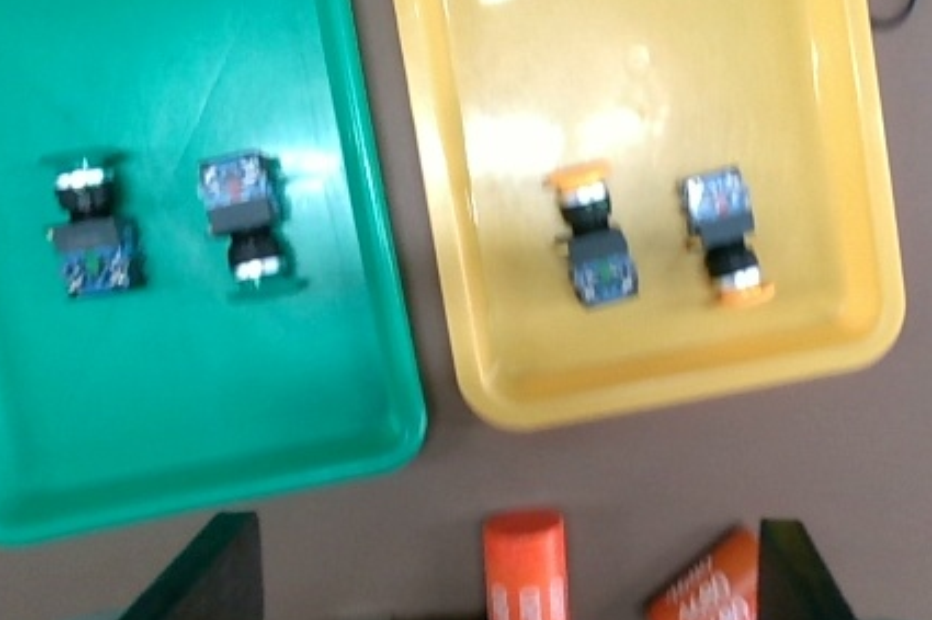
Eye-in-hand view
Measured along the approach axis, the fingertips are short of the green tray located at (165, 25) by thirty-three centimetres.
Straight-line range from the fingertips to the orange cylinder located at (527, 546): thirty-three centimetres.
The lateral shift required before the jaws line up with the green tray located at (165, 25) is twenty-two centimetres to the left.
